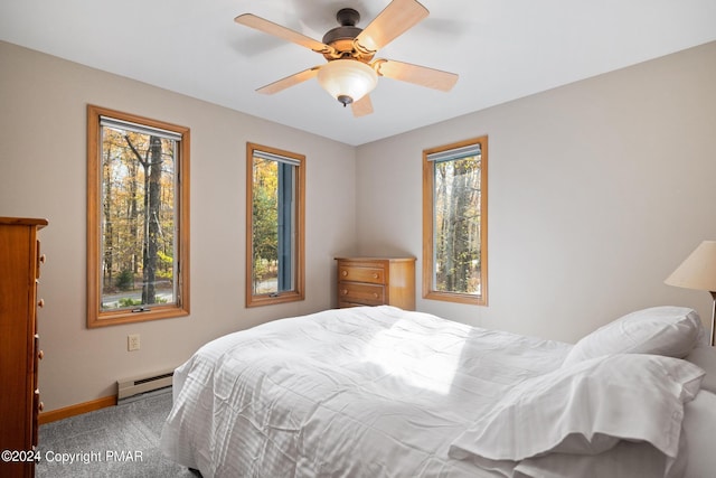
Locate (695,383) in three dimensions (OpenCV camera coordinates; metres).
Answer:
(0.84, 0.36, 0.88)

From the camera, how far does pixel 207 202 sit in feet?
10.3

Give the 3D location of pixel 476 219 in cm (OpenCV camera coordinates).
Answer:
(115, -18, 343)

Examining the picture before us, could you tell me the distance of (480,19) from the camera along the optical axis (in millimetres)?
2014

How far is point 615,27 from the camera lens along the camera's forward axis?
2.07 m

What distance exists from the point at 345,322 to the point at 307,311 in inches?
71.6

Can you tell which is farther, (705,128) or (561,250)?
(561,250)

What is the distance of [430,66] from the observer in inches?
99.3

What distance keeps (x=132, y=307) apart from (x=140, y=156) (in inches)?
48.1

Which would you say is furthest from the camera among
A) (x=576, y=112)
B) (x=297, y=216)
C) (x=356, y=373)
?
(x=297, y=216)

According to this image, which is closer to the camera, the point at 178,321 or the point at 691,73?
the point at 691,73

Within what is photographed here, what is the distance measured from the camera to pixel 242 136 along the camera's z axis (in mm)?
3396

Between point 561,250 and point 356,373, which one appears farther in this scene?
point 561,250

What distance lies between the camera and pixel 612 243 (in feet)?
8.49

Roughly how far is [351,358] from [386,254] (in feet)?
8.41

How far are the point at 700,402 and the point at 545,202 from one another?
7.66ft

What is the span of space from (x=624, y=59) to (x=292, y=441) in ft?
10.1

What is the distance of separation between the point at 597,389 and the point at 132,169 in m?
3.25

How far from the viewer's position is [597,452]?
29.2 inches

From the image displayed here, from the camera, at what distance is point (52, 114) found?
240cm

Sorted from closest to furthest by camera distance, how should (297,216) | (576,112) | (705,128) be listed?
1. (705,128)
2. (576,112)
3. (297,216)

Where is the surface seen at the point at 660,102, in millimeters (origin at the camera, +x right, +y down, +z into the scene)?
(2062, -930, 2406)

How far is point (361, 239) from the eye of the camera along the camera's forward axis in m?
4.42
